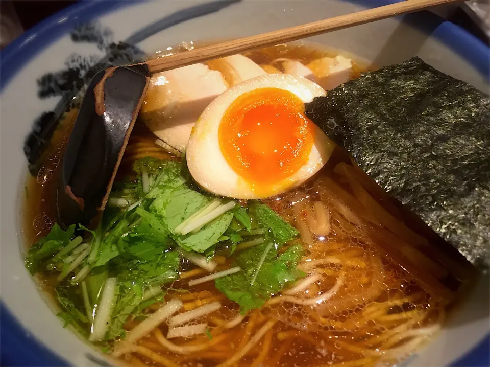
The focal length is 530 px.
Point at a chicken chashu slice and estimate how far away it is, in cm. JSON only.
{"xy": [179, 101], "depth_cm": 22.1}
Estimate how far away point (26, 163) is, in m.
0.196
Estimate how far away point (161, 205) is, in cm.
18.4
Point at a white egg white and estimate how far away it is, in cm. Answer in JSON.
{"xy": [217, 164], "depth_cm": 19.4}
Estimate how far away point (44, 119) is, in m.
0.203
